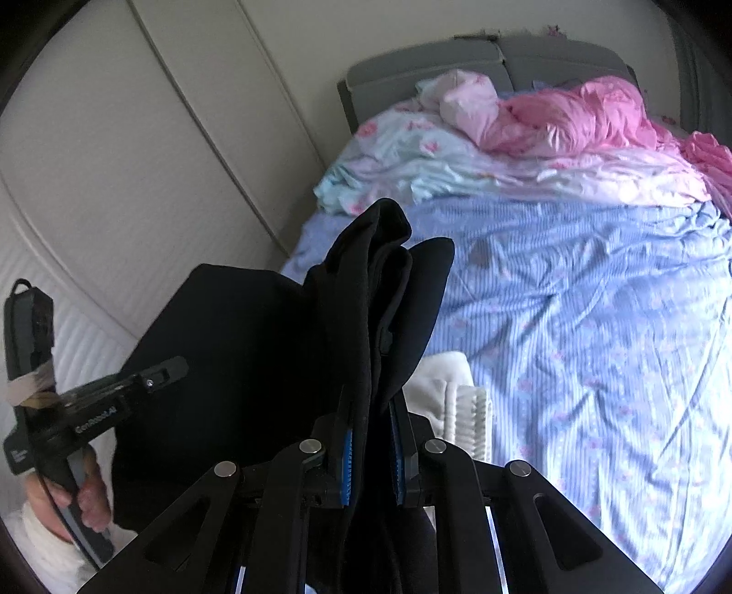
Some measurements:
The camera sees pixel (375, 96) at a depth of 121 cm.
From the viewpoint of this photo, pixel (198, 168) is 92 cm away.
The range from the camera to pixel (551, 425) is 27 cm.
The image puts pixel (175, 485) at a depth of 14 cm.
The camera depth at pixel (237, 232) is 118 cm.
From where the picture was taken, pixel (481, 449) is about 24 cm away.
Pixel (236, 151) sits 112 cm from the camera.
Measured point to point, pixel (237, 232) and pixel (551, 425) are 134 cm apart.
